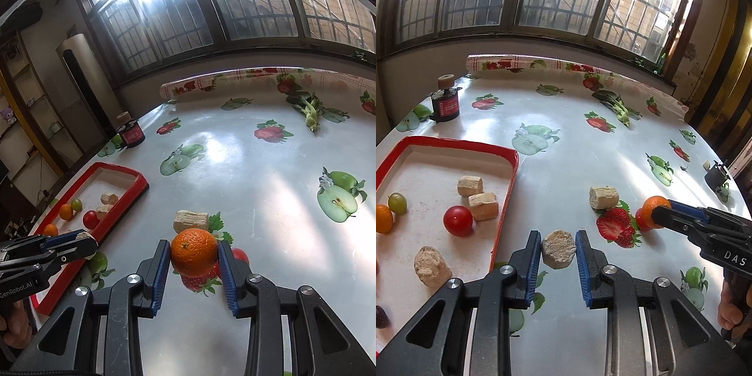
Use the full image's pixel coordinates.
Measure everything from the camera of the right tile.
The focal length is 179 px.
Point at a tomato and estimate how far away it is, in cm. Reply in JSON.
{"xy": [458, 220], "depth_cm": 15.4}
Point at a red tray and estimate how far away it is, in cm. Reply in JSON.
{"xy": [505, 203], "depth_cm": 17.7}
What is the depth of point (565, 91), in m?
0.483
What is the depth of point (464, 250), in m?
0.161
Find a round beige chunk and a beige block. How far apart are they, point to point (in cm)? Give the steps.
Round beige chunk: pixel (558, 252), depth ≈ 11.1 cm
Beige block: pixel (604, 197), depth ≈ 21.6 cm
Gap across the image ≈ 6.5 cm
Depth gap = 21.6 - 11.1 = 10.5 cm
Straight-line distance = √(gap across the image² + depth gap²) = √(6.5² + 10.5²) = 12.3 cm
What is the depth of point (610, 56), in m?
0.967
